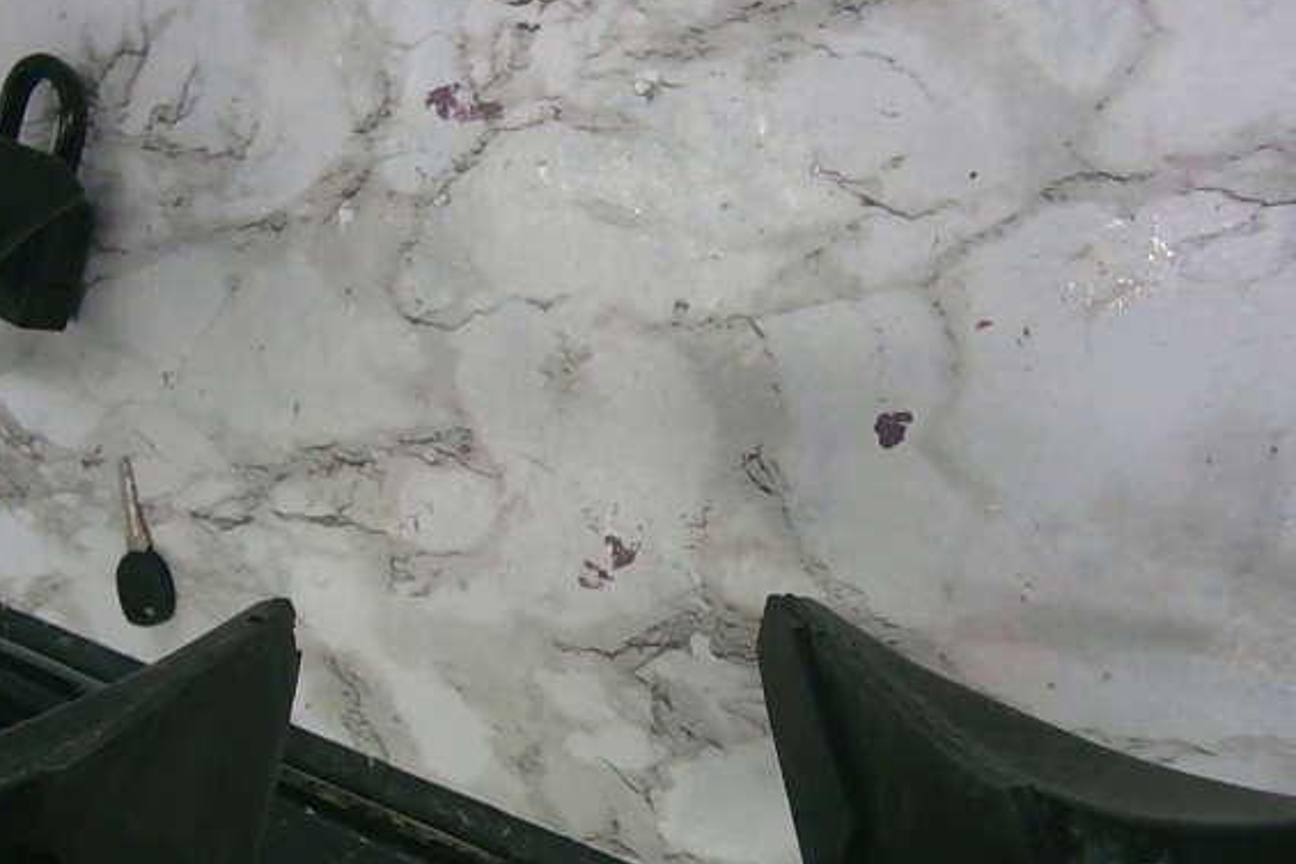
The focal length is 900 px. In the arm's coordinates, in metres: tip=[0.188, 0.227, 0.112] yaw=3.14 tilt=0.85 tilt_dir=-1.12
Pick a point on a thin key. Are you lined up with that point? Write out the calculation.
Thin key: at (145, 580)
Going straight down, the gripper lands at: (721, 534)
Offset right in the image ≈ -0.222 m
Offset up in the image ≈ -0.029 m
Image right, in the arm's axes = (cos(yaw), sin(yaw)) = (cos(3.14), sin(3.14)) = (-1.000, 0.002)
Image up, in the arm's axes = (-sin(yaw), cos(yaw)) = (-0.002, -1.000)
Move = offset right * image right + offset up * image up = -0.222 * (-1.000, 0.002) + (-0.029) * (-0.002, -1.000) = (0.222, 0.029) m
New position = tip + move = (0.188, 0.227) + (0.222, 0.029) = (0.410, 0.256) m
Distance to move = sqrt(0.222^2 + 0.029^2) = 0.224 m
Lined up (within 0.02 m)? 0.224 >= 0.02, so no
